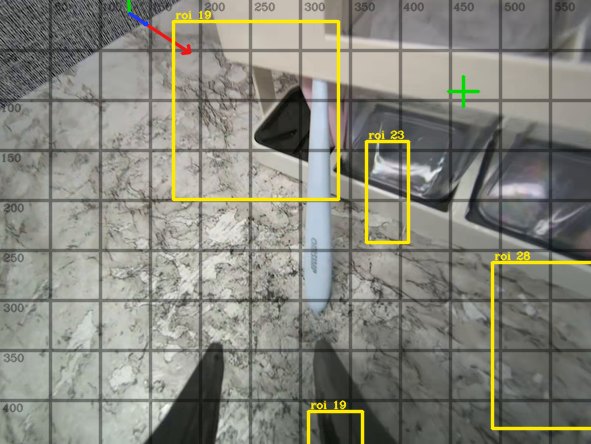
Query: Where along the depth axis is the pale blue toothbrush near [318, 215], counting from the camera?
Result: 0.128 m
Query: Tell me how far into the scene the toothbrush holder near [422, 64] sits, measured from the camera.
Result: 0.090 m
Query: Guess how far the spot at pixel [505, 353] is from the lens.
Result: 0.131 m
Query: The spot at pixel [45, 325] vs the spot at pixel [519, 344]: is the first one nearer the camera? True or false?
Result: false
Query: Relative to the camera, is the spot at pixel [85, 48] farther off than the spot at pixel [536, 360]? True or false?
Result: true
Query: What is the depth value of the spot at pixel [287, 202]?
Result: 0.187 m
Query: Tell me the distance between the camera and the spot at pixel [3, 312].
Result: 0.166 m
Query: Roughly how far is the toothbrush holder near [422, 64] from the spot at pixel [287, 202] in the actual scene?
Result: 0.116 m
